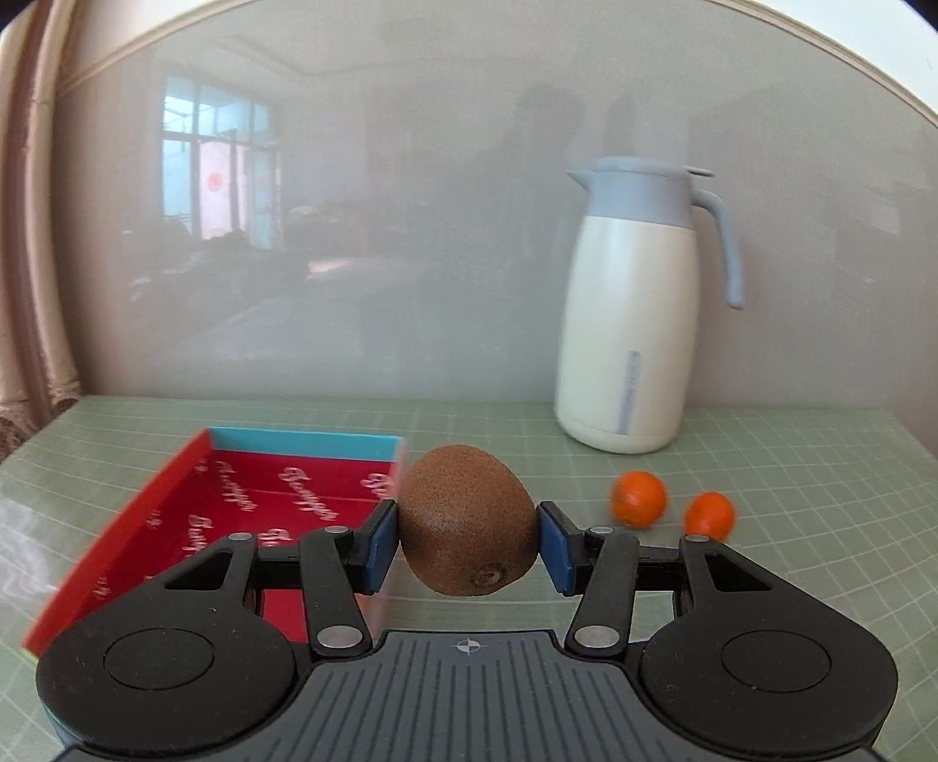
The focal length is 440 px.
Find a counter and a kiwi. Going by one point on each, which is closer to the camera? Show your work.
Counter: at (763, 469), depth ≈ 35.3 cm
Kiwi: at (469, 522), depth ≈ 12.1 cm
Depths: 12.1 < 35.3
Closer to the camera: kiwi
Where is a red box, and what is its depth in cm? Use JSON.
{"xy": [176, 528], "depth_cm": 25.5}
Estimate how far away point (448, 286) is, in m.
0.461
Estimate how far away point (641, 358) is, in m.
0.347
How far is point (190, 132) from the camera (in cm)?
38.6
